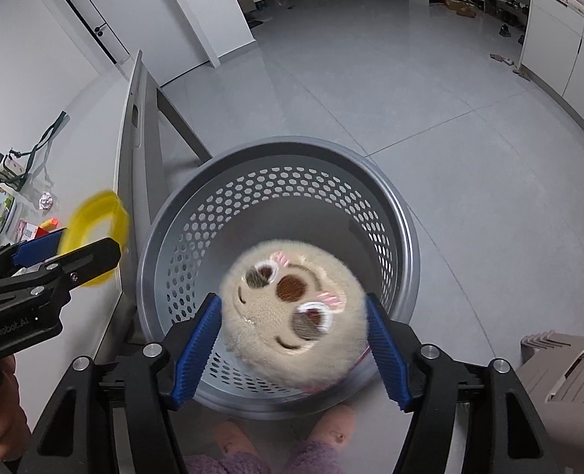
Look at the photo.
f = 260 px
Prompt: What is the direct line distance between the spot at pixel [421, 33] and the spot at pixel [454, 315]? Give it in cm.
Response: About 218.7 centimetres.

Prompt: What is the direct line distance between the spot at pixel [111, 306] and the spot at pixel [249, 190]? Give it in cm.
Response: About 20.6 centimetres.

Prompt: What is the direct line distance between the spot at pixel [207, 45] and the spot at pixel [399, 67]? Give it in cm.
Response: About 156.9 centimetres.

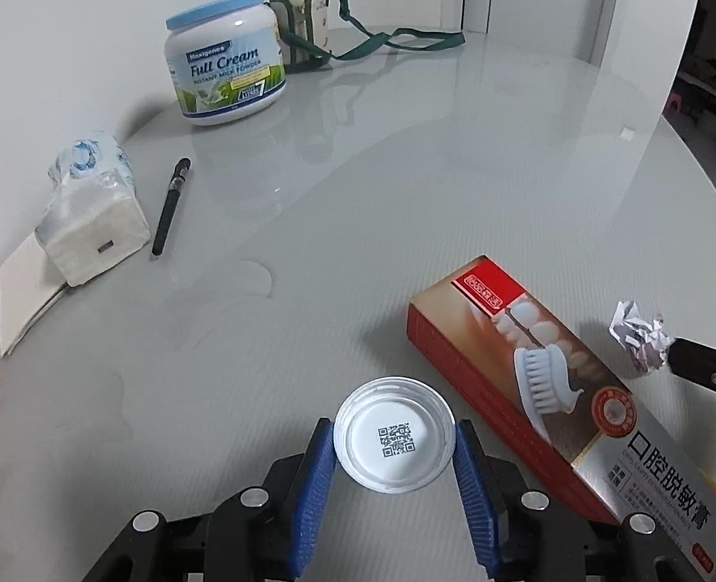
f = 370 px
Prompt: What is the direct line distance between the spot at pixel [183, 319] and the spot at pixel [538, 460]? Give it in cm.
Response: About 22.1 centimetres.

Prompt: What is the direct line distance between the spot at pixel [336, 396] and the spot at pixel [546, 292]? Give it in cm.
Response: About 14.5 centimetres.

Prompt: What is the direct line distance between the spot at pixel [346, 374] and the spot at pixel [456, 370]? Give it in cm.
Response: About 5.9 centimetres.

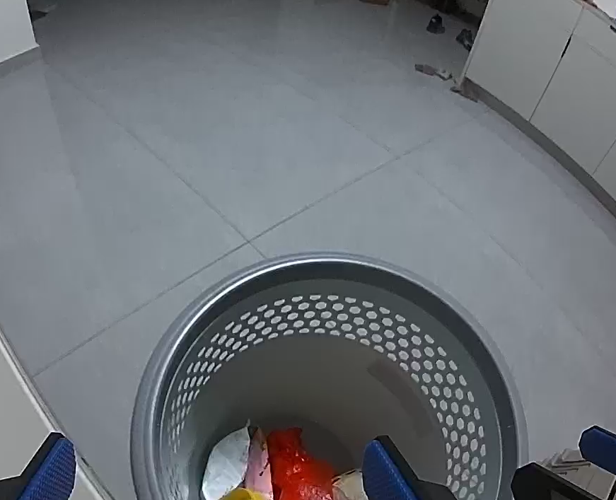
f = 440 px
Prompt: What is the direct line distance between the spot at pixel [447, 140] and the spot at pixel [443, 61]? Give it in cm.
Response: About 96.6 centimetres.

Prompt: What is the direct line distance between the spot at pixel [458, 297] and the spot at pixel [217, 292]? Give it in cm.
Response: About 112.0 centimetres.

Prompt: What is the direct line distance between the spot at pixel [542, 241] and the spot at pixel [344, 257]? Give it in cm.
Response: About 151.7 centimetres.

